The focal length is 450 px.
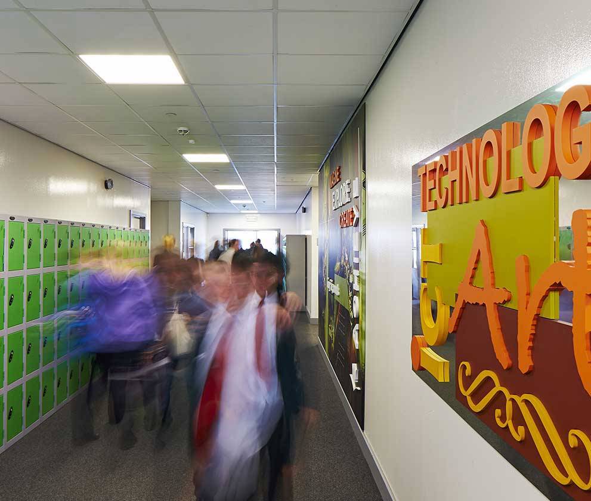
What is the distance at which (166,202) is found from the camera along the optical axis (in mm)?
12914

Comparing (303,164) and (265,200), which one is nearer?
(303,164)

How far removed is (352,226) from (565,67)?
124 inches

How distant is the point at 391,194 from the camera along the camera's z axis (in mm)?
2902

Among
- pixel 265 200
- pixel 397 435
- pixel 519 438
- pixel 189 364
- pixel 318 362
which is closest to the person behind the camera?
pixel 519 438

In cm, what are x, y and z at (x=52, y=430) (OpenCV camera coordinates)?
(-217, 161, 402)

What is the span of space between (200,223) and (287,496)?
14132mm

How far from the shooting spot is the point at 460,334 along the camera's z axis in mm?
1788

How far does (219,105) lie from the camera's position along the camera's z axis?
391 centimetres

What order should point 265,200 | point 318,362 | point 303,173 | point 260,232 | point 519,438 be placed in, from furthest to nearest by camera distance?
1. point 260,232
2. point 265,200
3. point 303,173
4. point 318,362
5. point 519,438

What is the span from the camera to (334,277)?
18.6 ft

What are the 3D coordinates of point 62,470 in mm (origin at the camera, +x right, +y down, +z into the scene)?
(-1728, 1629, 3330)

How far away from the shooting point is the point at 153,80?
3.29 meters

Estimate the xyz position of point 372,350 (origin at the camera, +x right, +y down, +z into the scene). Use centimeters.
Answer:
(59, 77, 347)

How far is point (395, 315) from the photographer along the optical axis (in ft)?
9.19

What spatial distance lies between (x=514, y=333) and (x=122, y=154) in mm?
5588

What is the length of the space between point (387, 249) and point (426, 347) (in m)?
0.95

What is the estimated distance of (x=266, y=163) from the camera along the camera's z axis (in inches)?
262

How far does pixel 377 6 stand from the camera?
2.31 meters

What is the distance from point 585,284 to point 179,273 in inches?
169

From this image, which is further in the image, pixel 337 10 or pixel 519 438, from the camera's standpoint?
pixel 337 10

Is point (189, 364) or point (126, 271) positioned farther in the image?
point (126, 271)

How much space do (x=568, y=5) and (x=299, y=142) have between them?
172 inches
